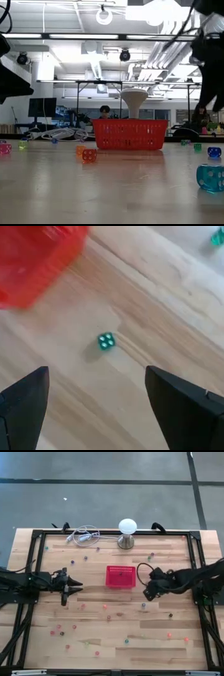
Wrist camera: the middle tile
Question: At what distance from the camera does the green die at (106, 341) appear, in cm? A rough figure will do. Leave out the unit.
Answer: 18

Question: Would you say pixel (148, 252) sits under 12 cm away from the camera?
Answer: no

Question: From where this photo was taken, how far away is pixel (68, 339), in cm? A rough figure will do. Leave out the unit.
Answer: 19

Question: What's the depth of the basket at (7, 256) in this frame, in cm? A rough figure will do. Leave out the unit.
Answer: 19

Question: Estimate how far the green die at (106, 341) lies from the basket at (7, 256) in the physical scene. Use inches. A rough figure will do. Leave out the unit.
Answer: 5

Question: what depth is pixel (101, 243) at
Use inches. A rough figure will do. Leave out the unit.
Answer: 8

